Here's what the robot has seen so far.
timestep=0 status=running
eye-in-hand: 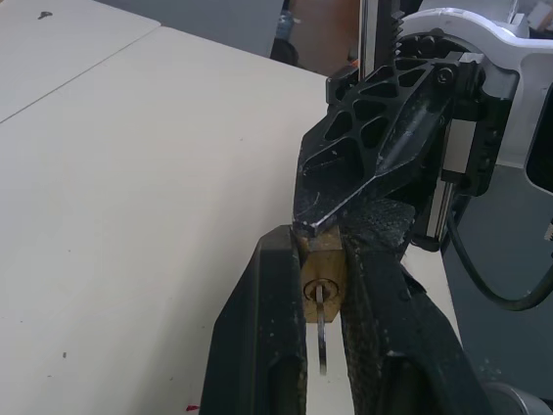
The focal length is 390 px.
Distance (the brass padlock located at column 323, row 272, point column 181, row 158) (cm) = 27
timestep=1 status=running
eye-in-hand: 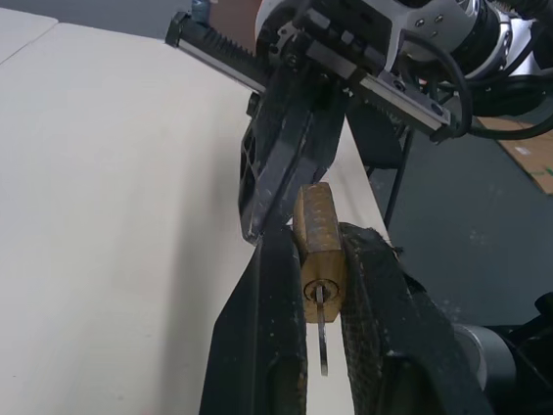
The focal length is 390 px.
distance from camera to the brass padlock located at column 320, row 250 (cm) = 8
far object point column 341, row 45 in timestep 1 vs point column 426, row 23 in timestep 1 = point column 426, row 23 in timestep 1
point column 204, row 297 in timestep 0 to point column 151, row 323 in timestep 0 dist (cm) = 3
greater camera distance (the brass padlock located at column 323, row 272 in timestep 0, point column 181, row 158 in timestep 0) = point column 181, row 158 in timestep 0
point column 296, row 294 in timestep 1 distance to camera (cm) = 7
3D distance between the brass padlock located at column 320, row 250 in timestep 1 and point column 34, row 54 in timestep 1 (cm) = 50
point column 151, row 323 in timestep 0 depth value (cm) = 21
